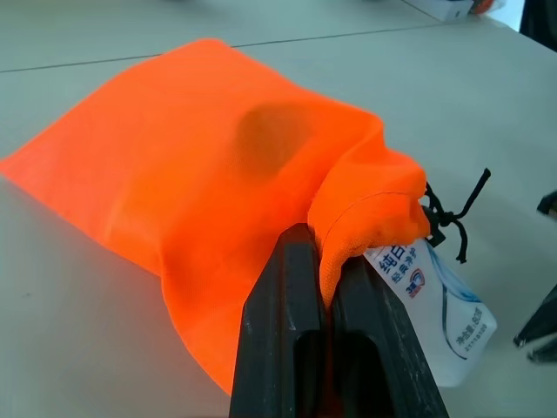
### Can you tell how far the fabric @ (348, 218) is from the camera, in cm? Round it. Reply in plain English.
8 cm or so.

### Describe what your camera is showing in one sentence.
My black gripper fingers are pinching an orange cloth bag with a black drawstring on a pale grey table, beside a white package with printed writing.

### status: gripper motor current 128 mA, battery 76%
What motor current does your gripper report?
128 mA

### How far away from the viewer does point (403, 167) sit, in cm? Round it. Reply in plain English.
Somewhere near 9 cm.

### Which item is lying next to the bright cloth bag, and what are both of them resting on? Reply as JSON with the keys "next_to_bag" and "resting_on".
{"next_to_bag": "white package with printed writing", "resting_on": "pale grey tabletop"}

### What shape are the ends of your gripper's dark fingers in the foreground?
Tapered, narrowing towards the tips

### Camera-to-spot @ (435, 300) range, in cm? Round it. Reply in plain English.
Its depth is about 12 cm.

